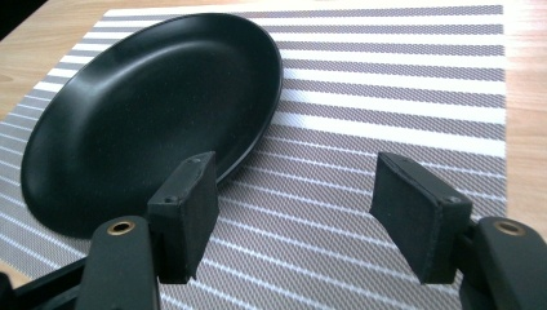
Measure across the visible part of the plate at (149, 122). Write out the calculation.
Real size ≈ 20.6 cm
Edge pixels: (20, 179), (278, 56)
Size in the image = √((278 − 20)² + (179 − 56)²) = 286 px
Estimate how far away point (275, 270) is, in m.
0.150
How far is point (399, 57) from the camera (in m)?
0.207
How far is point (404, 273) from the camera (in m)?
0.134
